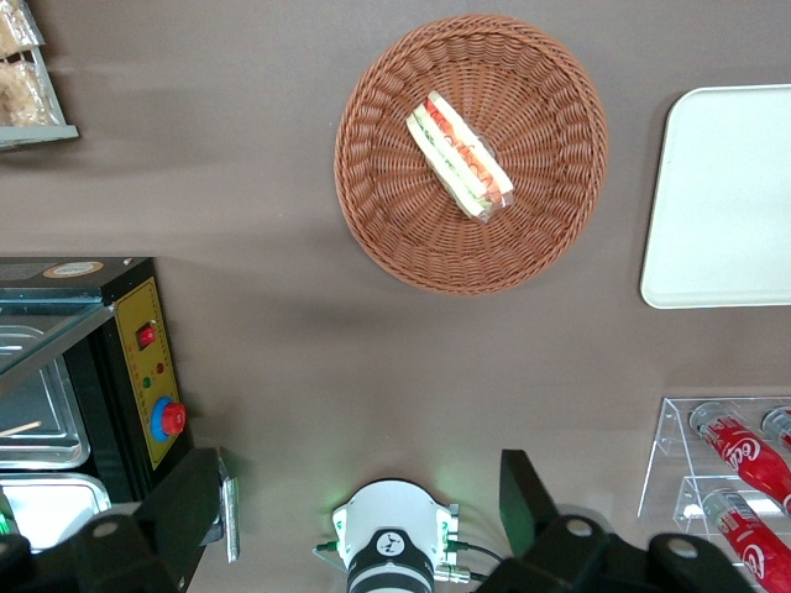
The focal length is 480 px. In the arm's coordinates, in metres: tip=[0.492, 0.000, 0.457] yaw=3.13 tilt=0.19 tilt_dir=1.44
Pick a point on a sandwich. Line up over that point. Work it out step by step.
Sandwich: pixel (460, 156)
Spot straight below the gripper: (394, 218)
Error right in the image ≈ 0.068 m
Error up in the image ≈ 0.077 m
Image right, in the arm's axes = (cos(yaw), sin(yaw)) = (cos(3.13), sin(3.13)) = (-1.000, 0.012)
Image up, in the arm's axes = (-sin(yaw), cos(yaw)) = (-0.012, -1.000)
Move = error right × image right + error up × image up = 0.068 × (-1.000, 0.012) + 0.077 × (-0.012, -1.000) = (-0.069, -0.076) m
New position = tip + move = (0.492, 0.000) + (-0.069, -0.076) = (0.423, -0.076) m
Length of the move = √((-0.069)² + (-0.076)²) = 0.103 m
Lined up already (within 0.02 m)? 0.103 ≥ 0.02, so no
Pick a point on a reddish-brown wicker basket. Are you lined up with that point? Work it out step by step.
Reddish-brown wicker basket: pixel (383, 234)
Spot straight below the gripper: (394, 218)
Error right in the image ≈ -0.013 m
Error up in the image ≈ -0.015 m
Image right, in the arm's axes = (cos(yaw), sin(yaw)) = (cos(3.13), sin(3.13)) = (-1.000, 0.012)
Image up, in the arm's axes = (-sin(yaw), cos(yaw)) = (-0.012, -1.000)
Move = error right × image right + error up × image up = -0.013 × (-1.000, 0.012) + (-0.015) × (-0.012, -1.000) = (0.013, 0.015) m
New position = tip + move = (0.492, 0.000) + (0.013, 0.015) = (0.505, 0.015) m
Length of the move = √(0.013² + 0.015²) = 0.01985 m
Lined up (within 0.02 m)? 0.01985 < 0.02, so yes
